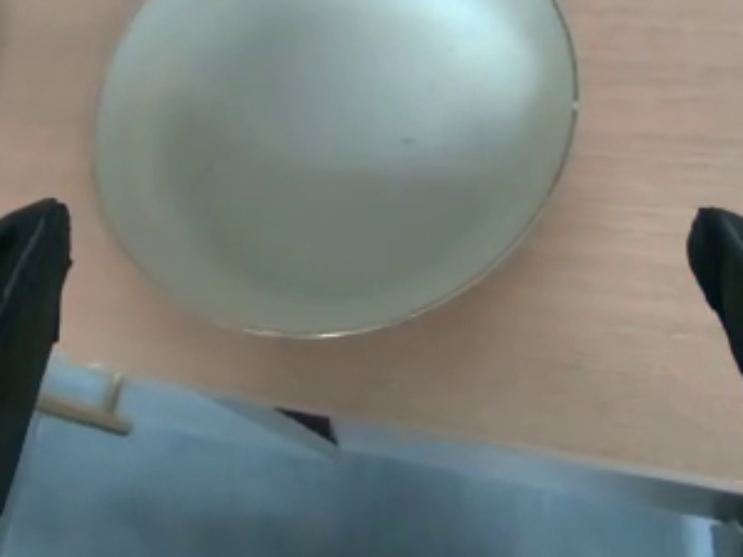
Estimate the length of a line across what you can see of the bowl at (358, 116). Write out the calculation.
Real size ~ 14.5 cm
Endpoints: (97, 116), (575, 116)
Size in pixels = 575 - 97 = 478 px
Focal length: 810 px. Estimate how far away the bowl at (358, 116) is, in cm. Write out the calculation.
Distance = focal length * real size / size in pixels = 810 * 14.5 / 478 = 24.6 cm
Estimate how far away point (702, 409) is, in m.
0.197
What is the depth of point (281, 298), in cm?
22.7
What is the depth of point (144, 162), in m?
0.252
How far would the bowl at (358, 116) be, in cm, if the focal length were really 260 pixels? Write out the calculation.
Distance = focal length * real size / size in pixels = 260 * 14.5 / 478 = 7.9 cm
